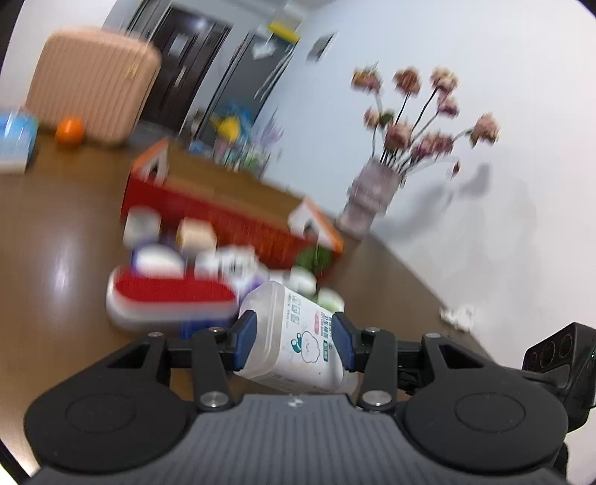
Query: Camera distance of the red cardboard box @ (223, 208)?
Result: 33.7cm
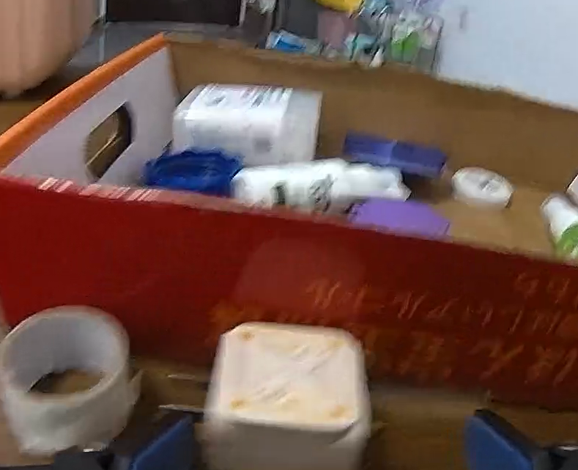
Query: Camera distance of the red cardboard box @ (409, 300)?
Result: 16.4cm
